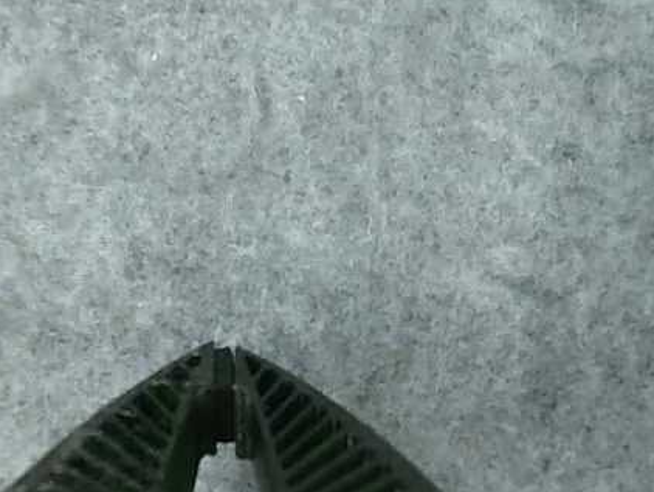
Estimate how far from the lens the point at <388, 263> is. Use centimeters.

Approx. 14.3 centimeters

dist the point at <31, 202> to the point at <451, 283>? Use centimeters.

Approx. 8.5 centimeters

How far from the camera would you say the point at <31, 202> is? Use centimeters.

Approx. 13.6 centimeters

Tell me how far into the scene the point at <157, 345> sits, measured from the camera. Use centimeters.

Approx. 13.6 centimeters

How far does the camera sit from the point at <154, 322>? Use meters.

Approx. 0.137 meters

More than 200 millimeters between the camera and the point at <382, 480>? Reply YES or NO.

NO

